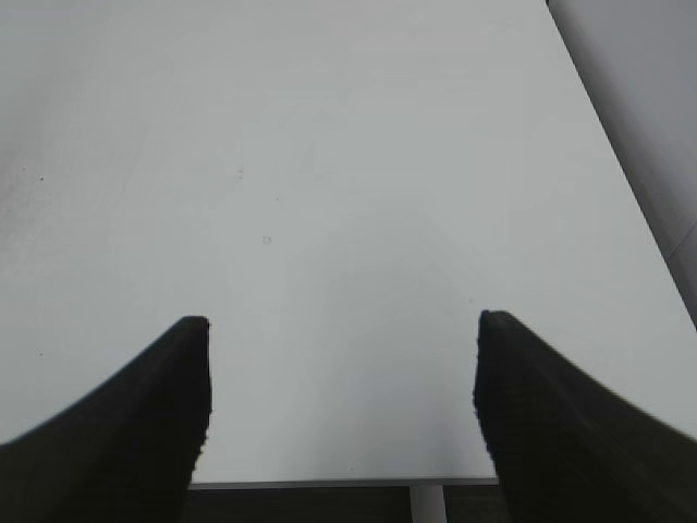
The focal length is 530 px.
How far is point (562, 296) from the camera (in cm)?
41.8
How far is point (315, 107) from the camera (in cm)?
56.1
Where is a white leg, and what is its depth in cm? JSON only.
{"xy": [427, 505], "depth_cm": 35.8}
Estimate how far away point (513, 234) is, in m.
0.456
